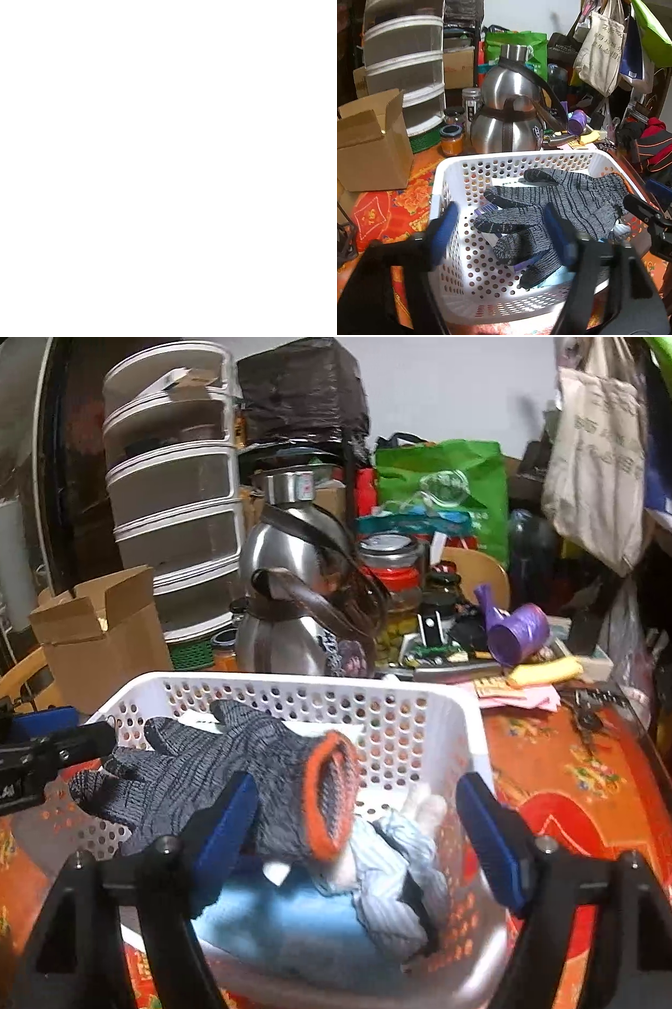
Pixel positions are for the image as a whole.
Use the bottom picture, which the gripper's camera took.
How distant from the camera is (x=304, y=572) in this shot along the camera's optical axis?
11.36 inches

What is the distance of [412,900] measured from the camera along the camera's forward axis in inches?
5.51

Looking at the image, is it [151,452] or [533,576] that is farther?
[533,576]

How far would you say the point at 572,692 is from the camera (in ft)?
1.258

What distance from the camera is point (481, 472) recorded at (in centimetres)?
71.0

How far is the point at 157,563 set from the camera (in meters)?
0.444

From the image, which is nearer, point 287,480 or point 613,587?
point 287,480

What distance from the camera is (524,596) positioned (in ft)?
2.777

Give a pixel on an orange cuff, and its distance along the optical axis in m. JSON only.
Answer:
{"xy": [328, 792], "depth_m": 0.126}

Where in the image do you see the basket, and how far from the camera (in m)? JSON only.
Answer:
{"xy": [307, 685], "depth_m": 0.254}

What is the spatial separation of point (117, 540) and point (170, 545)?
114 mm

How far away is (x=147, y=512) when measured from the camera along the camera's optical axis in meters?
0.402

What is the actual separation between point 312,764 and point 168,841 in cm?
6.7

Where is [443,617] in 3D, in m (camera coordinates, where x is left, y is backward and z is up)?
(-0.157, -0.462, 0.082)

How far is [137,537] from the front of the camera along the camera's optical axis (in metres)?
0.418

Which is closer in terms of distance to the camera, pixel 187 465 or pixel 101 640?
pixel 101 640

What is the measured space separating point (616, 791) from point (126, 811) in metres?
0.438

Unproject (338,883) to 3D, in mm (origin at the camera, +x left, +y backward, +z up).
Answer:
(0, -162, -120)

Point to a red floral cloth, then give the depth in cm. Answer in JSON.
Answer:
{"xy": [575, 782], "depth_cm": 26.7}

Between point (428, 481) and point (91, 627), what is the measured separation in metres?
0.843
